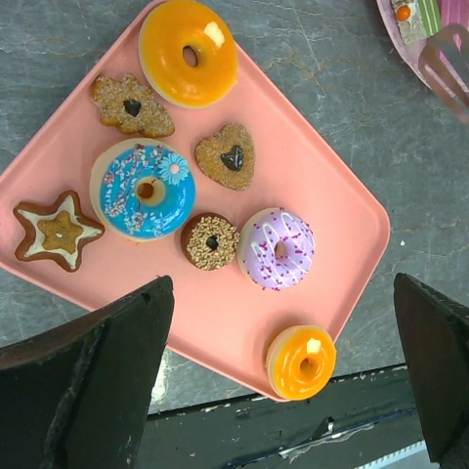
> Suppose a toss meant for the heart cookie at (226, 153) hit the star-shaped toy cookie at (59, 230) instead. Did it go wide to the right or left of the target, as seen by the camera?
left
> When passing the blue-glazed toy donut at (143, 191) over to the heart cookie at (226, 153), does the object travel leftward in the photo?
no
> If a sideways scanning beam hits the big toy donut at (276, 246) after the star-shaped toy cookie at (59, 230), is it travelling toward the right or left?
right
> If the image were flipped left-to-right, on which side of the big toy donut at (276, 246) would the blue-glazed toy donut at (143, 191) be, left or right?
right
